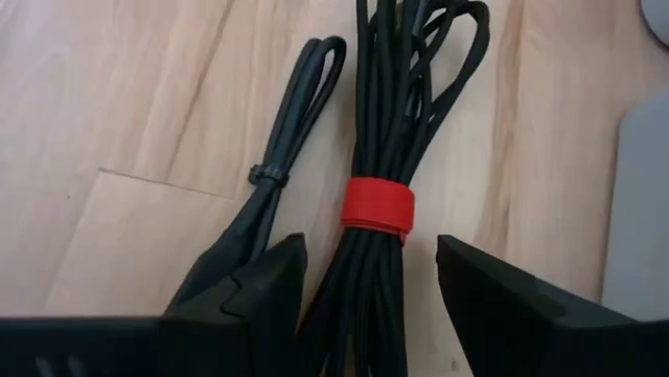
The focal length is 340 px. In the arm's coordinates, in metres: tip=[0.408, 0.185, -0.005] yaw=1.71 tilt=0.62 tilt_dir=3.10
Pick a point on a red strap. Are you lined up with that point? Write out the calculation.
Red strap: at (378, 207)
Spot straight below the gripper: (369, 246)
Offset right in the image ≈ -0.001 m
Offset up in the image ≈ 0.009 m
Image right, in the arm's axes = (cos(yaw), sin(yaw)) = (cos(1.71), sin(1.71)) = (-0.139, 0.990)
Image up, in the arm's axes = (-sin(yaw), cos(yaw)) = (-0.990, -0.139)
Move = offset right * image right + offset up * image up = -0.001 * (-0.139, 0.990) + 0.009 * (-0.990, -0.139) = (-0.009, -0.002) m
Goal = tip + move = (0.408, 0.185) + (-0.009, -0.002) = (0.399, 0.183) m
Distance to move = sqrt((-0.009)^2 + (-0.002)^2) = 0.009 m
Lined up (within 0.02 m)? 0.009 < 0.02, so yes
